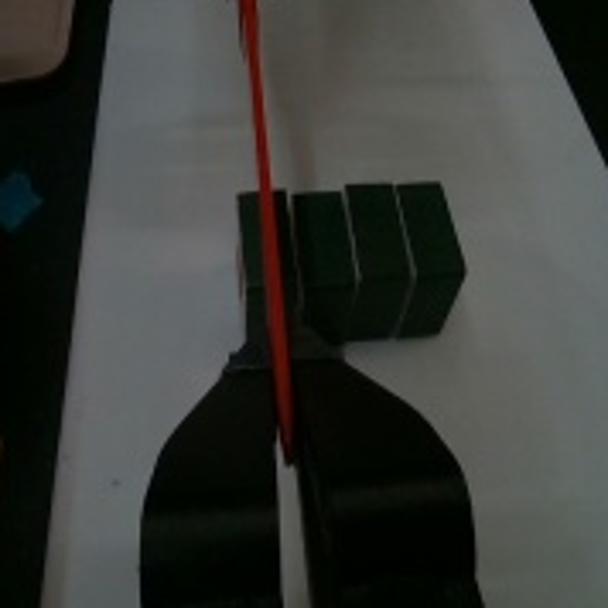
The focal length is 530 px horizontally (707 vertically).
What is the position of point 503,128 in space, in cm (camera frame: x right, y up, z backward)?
(11.1, 7.4, -29.7)

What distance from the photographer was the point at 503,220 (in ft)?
0.882

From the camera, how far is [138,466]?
0.654 ft

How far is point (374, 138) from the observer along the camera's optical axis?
0.287 m

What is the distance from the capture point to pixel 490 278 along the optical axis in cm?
25.3

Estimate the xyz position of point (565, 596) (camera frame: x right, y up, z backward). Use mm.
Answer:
(92, -77, -196)

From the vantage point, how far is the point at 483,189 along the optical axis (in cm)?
27.7

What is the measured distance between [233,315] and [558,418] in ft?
0.454

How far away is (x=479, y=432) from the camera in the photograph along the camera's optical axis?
22.0 cm

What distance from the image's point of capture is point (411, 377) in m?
0.229

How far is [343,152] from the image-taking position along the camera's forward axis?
282 millimetres
